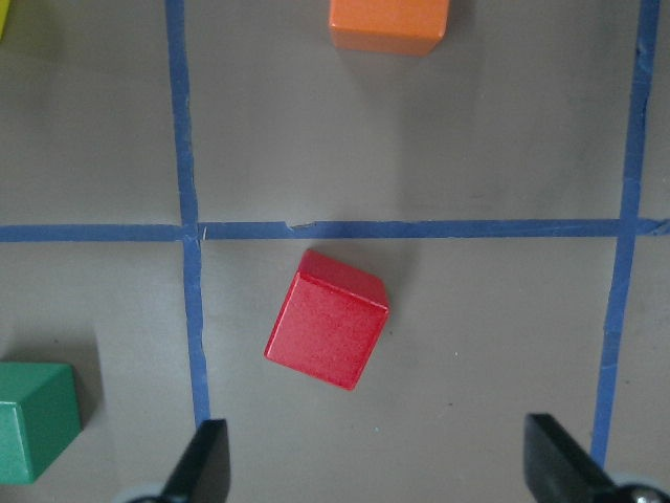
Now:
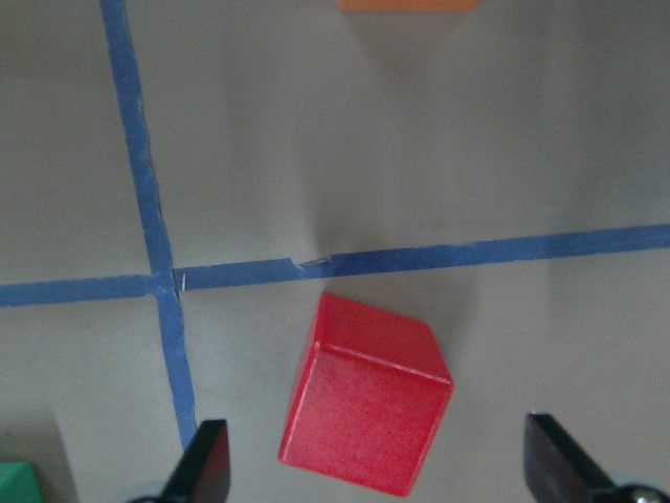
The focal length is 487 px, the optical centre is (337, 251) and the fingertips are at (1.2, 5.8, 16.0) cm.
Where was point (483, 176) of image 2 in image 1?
[428, 173]
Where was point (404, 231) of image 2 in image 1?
[369, 208]
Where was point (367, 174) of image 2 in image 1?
[346, 165]
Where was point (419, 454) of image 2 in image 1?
[362, 358]
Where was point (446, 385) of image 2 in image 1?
[384, 310]
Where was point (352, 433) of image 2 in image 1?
[317, 338]
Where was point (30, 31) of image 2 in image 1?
[112, 41]
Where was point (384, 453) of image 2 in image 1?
[338, 355]
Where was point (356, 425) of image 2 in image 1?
[320, 333]
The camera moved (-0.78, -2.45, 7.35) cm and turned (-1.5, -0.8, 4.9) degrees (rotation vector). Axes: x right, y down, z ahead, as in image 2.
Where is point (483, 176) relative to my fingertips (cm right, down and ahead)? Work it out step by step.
Match in image 1: (428, 173)
Lens distortion: small
Without the rotation = (428, 173) rotated by (1.5, 0.8, -4.9) degrees = (428, 152)
Shift in x = 428 - 483 = -55 px
Pixels from centre = 428 - 337 = 91 px
Depth = (focal length * move right - pixels from centre * move ahead) / shift = (487 * (-0.78) - 91 * 7.35) / (-55) = (-379.86 - 668.85) / (-55) = -1048.71 / (-55) = 19.1 cm
Right of the camera = (x - centre x) * depth / focal length = (483 - 337) * 19.1 / 487 = 5.7 cm
Down from the camera = (y - centre y) * depth / focal length = (176 - 251) * 19.1 / 487 = -2.9 cm
Offset = (right, down, depth) - fingertips = (5.7, -2.9, 19.1) - (1.2, 5.8, 16.0) = (4.5, -8.7, 3.1) cm
Between the fingers? no
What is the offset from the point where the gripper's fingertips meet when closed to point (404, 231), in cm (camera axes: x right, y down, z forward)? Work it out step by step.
Match in image 1: (369, 208)
Lens distortion: small
Without the rotation = (369, 208) rotated by (1.5, 0.8, -4.9) degrees = (372, 192)
Shift in y = 192 - 231 = -39 px
Pixels from centre = 192 - 251 = -59 px
Depth = (focal length * move down - pixels from centre * move ahead) / shift = (487 * (-2.45) - (-59) * 7.35) / (-39) = (-1193.15 - (-433.65)) / (-39) = -759.5 / (-39) = 19.5 cm
Right of the camera = (x - centre x) * depth / focal length = (404 - 337) * 19.5 / 487 = 2.7 cm
Down from the camera = (y - centre y) * depth / focal length = (231 - 251) * 19.5 / 487 = -0.8 cm
Offset = (right, down, depth) - fingertips = (2.7, -0.8, 19.5) - (1.2, 5.8, 16.0) = (1.5, -6.6, 3.5) cm
Between the fingers? no
